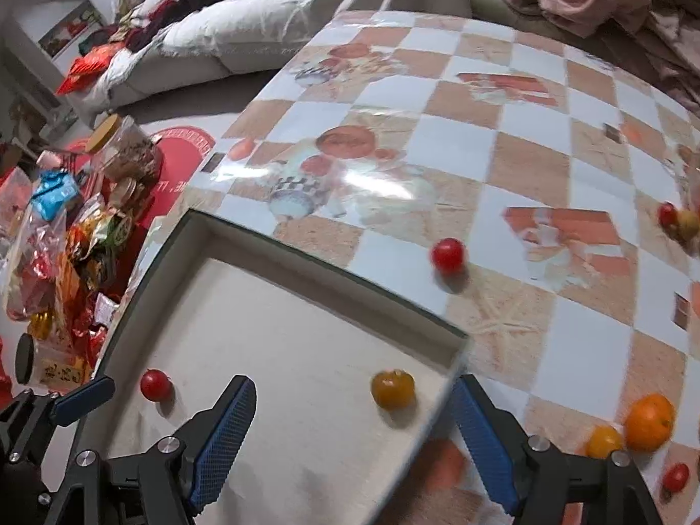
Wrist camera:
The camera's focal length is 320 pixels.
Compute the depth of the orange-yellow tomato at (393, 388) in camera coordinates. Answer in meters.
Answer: 0.151 meters
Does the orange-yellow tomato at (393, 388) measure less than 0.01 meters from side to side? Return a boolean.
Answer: false
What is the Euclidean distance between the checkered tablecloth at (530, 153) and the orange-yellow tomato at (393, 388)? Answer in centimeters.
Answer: 20.4 centimeters
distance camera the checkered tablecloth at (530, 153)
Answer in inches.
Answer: 7.9 inches
